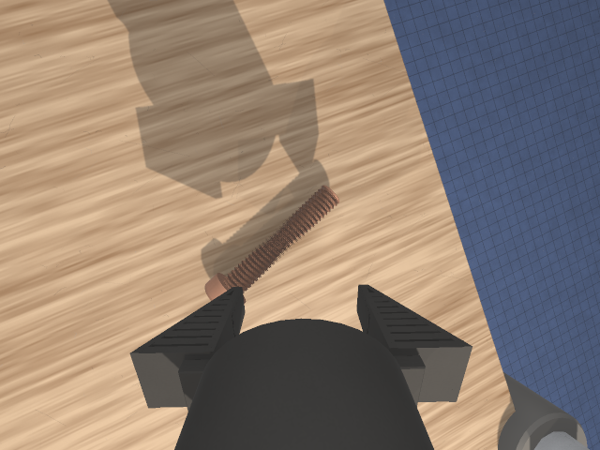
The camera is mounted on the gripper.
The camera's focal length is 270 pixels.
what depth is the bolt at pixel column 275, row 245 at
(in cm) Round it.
20 centimeters.
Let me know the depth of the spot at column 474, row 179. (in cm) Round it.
114 centimeters.
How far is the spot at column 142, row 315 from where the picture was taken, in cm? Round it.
21 centimeters.
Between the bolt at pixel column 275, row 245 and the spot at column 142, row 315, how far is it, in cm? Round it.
12 centimeters.
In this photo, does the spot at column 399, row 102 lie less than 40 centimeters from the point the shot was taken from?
Yes.
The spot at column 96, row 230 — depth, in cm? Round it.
20 centimeters.
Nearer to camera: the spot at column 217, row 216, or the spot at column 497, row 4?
The spot at column 217, row 216.
